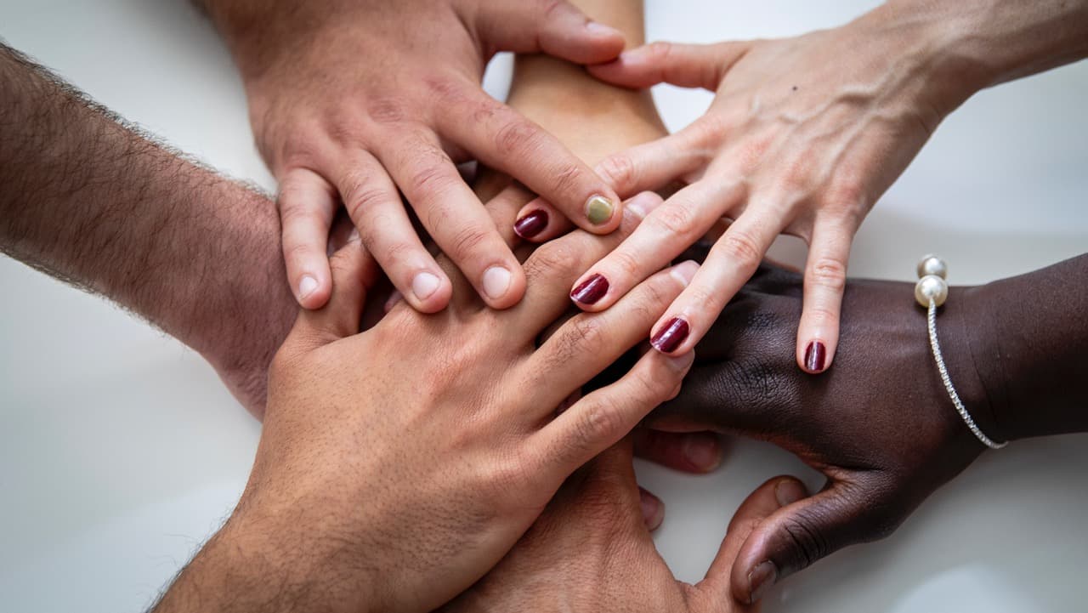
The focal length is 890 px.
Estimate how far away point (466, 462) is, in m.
0.27
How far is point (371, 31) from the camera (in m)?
0.35
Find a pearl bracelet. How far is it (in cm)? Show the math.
Pixel: (932, 301)
Opposite edges: (923, 259), (983, 445)
Size in pixels = √((983 − 923)² + (445 − 259)²) = 195 px
Actual size ≈ 6.3 cm
Depth = focal length × actual size ÷ size in pixels = 890 × 6.3 ÷ 195 = 28.8 cm
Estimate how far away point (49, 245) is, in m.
0.29
